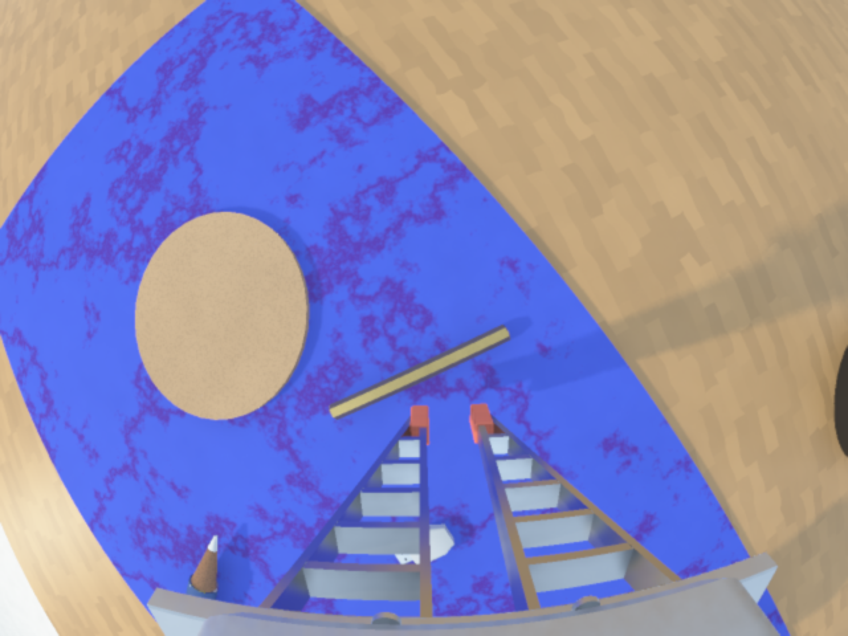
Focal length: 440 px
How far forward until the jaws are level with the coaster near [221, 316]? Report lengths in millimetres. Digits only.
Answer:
33
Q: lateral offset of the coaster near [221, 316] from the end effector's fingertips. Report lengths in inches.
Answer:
left: 4.1
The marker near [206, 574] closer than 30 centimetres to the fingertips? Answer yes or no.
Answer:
Yes
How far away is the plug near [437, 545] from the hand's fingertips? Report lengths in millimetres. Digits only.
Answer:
63
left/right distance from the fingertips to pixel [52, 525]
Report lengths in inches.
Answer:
left: 10.7
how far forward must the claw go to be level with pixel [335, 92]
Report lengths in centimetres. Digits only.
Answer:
6.6
